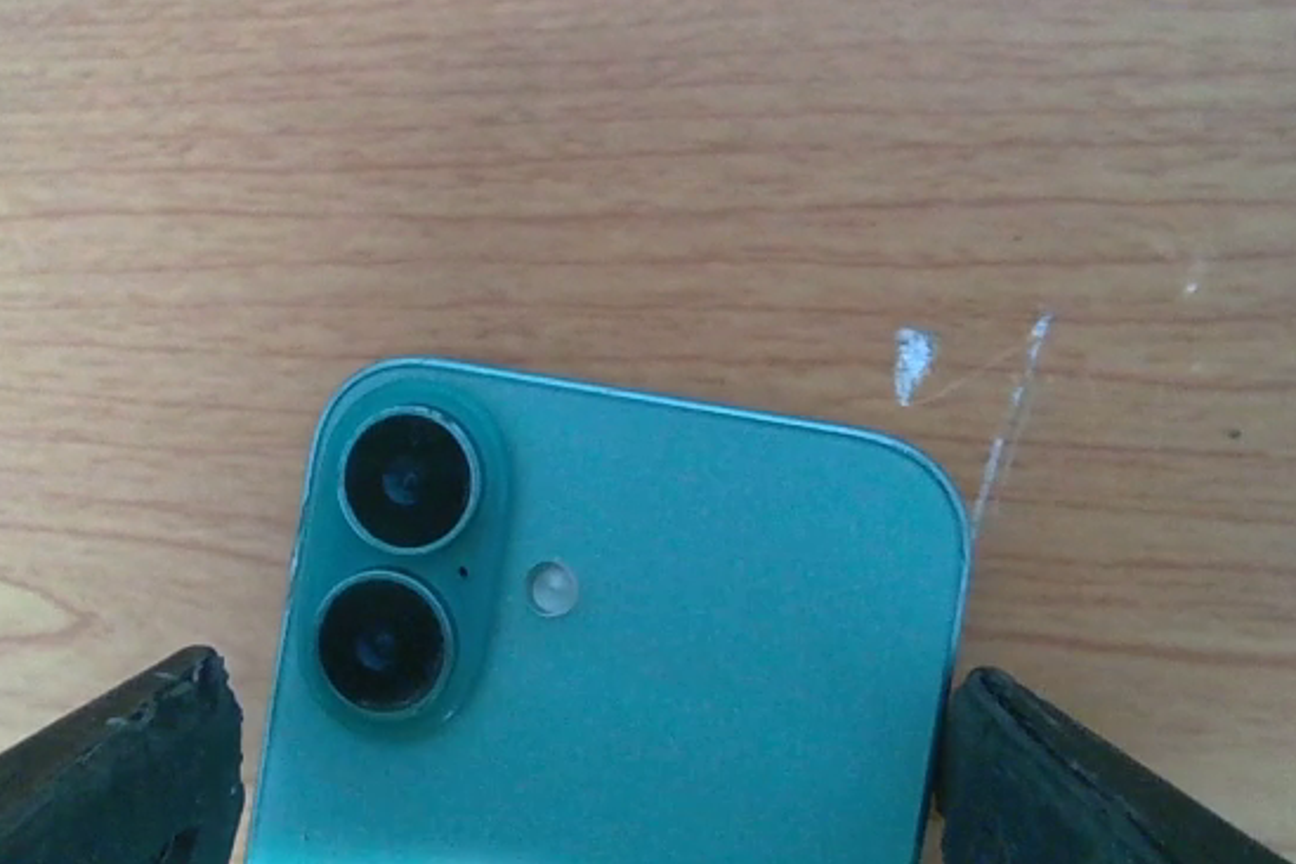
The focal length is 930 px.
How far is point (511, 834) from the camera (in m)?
0.097
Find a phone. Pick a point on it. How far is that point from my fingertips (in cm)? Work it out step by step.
Where the fingertips would meet: pixel (596, 697), depth ≈ 9.6 cm
Phone: pixel (612, 683), depth ≈ 9.7 cm
Ahead = object depth − fingertip depth = 9.7 − 9.6 = 0.1 cm
Right of the fingertips ≈ 0.2 cm
Down from the fingertips ≈ -0.1 cm
Total distance = √(ahead² + right² + down²) = √(0.1² + 0.2² + (-0.1)²) = 0.2 cm
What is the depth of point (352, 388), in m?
0.109
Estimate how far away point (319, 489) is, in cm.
10.3
